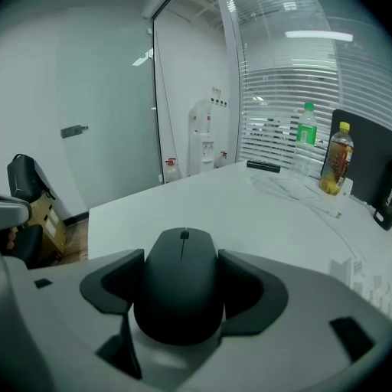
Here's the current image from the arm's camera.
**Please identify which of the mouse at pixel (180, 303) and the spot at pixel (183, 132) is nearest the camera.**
the mouse at pixel (180, 303)

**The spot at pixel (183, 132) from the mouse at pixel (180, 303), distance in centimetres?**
183.0cm

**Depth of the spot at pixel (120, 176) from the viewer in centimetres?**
96.8cm

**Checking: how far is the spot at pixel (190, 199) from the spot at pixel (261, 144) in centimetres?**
46.1cm

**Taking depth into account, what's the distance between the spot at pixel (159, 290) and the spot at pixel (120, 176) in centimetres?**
116.6cm

